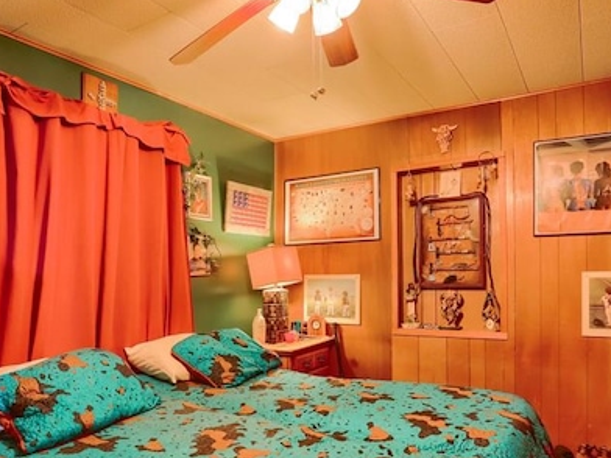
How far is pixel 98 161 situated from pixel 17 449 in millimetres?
1564

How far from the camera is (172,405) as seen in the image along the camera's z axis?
1.98 metres

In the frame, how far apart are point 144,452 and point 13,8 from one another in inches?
80.6

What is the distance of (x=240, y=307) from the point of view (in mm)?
3669

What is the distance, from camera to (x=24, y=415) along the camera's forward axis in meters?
1.49

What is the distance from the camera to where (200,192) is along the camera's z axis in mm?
3354

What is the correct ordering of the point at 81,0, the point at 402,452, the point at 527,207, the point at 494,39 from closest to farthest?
the point at 402,452, the point at 81,0, the point at 494,39, the point at 527,207

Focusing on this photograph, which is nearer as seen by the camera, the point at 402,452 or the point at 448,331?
the point at 402,452

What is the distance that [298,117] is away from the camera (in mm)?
3728

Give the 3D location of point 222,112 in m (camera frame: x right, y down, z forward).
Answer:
(-0.66, -0.89, 3.53)

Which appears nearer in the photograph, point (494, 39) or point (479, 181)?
point (494, 39)

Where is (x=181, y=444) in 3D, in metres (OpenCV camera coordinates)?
(-0.44, 0.77, 1.52)

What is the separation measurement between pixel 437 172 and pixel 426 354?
4.56 ft

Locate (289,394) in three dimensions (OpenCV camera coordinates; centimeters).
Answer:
(-9, 83, 222)

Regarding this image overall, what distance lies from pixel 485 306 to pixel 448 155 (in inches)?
45.3

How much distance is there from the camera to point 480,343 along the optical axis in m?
3.39

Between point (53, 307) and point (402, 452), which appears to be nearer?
point (402, 452)

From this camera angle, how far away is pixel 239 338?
274 centimetres

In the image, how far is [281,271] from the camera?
11.6ft

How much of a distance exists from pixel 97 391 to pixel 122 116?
1.69 m

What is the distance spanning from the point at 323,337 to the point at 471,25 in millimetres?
2362

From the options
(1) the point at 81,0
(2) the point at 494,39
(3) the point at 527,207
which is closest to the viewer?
(1) the point at 81,0

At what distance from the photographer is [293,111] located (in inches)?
141
